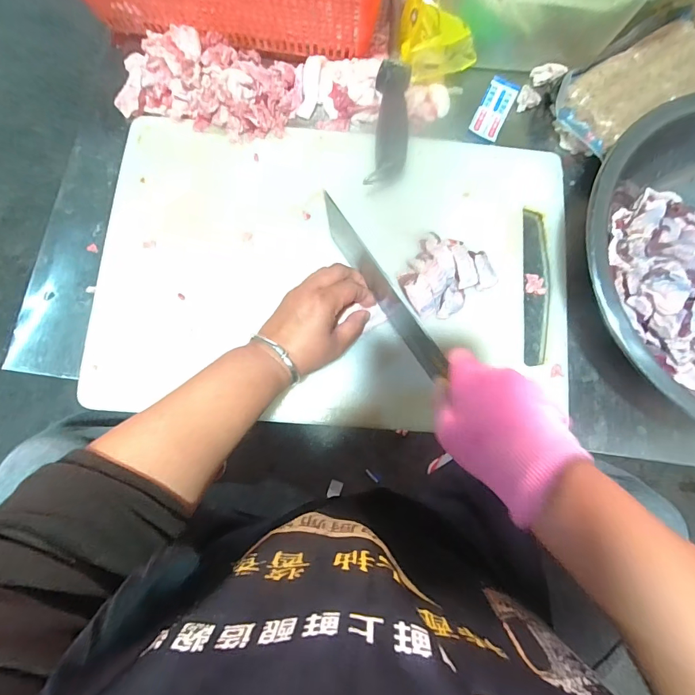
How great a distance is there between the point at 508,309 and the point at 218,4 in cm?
42.6

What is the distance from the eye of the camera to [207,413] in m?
0.27

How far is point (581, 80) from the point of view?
1.414 ft

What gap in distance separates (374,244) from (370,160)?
0.10 meters

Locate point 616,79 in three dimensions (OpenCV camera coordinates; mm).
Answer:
(305, -304, 440)

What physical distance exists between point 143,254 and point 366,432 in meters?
0.54

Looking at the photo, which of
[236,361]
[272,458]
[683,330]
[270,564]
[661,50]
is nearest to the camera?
[270,564]

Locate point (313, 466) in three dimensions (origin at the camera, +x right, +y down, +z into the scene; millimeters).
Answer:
(-70, 243, 795)

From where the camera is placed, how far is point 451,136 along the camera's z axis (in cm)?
43.8

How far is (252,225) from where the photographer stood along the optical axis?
1.333 ft

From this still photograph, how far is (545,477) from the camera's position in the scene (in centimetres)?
22.9

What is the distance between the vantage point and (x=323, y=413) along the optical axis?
390mm

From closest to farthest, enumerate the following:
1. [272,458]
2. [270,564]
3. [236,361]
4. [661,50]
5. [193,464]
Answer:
[270,564] < [193,464] < [236,361] < [661,50] < [272,458]

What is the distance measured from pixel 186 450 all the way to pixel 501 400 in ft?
0.69

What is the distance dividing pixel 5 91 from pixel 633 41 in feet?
4.20

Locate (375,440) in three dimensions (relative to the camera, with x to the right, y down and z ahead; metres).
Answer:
(0.058, 0.189, 0.789)

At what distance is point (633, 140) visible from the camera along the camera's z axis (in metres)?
0.36

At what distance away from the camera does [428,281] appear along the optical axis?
1.271ft

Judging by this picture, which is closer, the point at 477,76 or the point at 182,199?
the point at 182,199

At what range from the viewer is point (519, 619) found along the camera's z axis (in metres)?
0.23

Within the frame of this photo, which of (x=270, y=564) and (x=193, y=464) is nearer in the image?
(x=270, y=564)

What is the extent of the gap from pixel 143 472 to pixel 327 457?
58.7 cm

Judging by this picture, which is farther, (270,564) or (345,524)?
(345,524)
